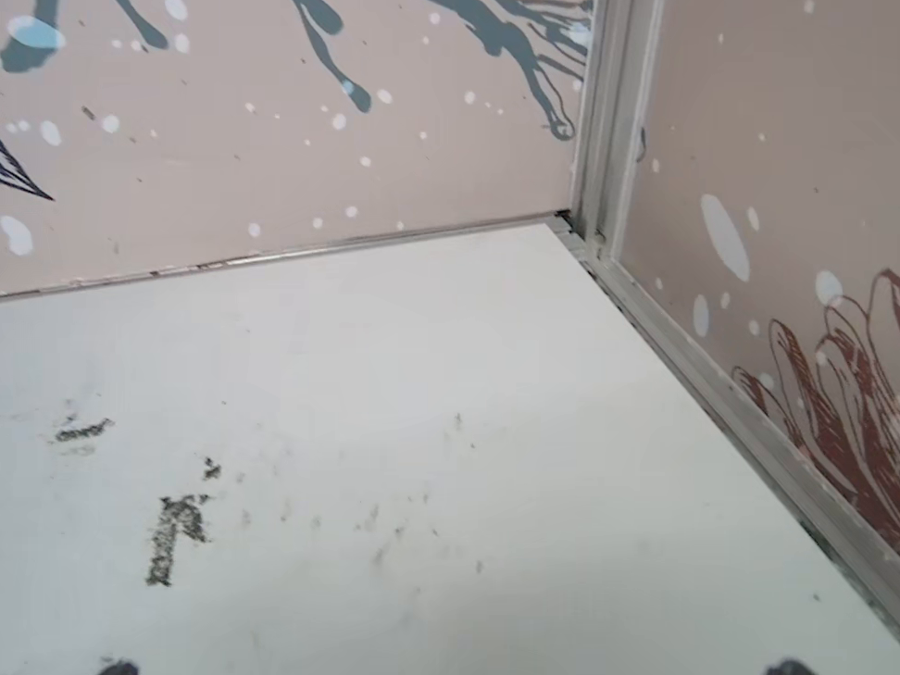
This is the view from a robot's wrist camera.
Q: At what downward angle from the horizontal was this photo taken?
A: 37 deg.
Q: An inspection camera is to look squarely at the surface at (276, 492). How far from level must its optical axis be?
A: 90 deg.
